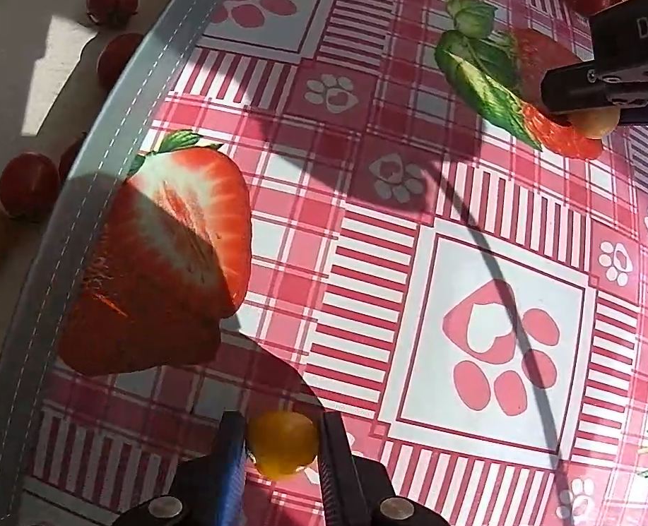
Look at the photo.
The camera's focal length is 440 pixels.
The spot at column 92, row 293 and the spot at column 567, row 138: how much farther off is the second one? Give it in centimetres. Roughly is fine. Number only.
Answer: 4
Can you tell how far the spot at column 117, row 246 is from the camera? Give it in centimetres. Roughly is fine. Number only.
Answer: 13
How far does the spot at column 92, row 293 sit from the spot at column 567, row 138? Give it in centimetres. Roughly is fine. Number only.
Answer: 20
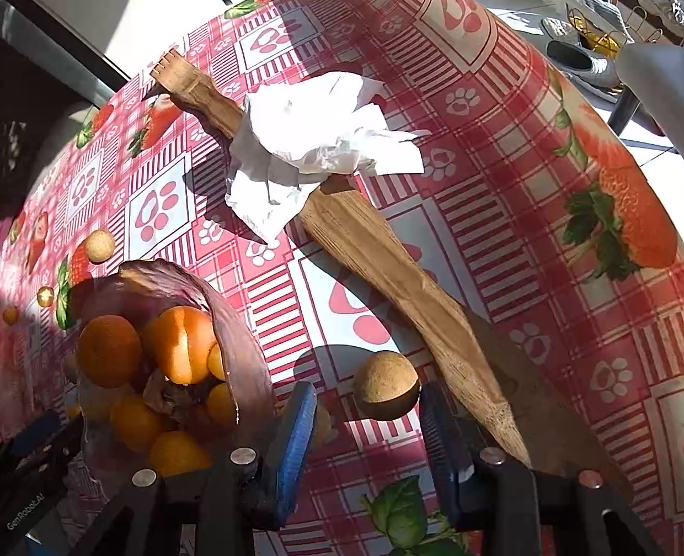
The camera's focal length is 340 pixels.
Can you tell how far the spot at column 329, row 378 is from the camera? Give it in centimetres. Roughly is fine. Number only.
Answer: 15
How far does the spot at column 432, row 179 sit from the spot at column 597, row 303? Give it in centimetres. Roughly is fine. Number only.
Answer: 10
